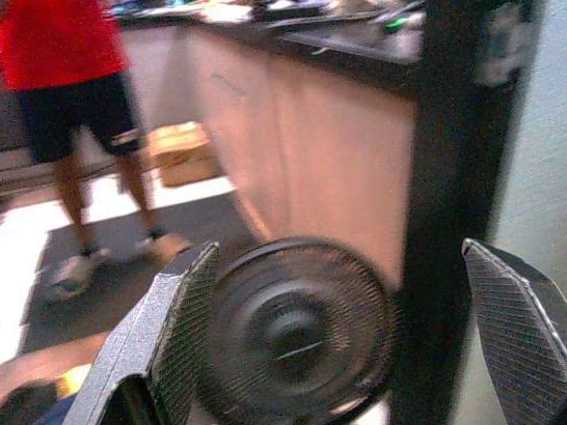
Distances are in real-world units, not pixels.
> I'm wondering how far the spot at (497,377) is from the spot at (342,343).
Close to 61.6 centimeters.
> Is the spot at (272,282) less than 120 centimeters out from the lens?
yes
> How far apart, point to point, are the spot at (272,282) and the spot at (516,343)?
Just about 55.2 centimeters.
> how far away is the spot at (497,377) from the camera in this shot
Close to 9.1 centimeters.
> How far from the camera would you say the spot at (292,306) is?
That's 64.1 centimeters.
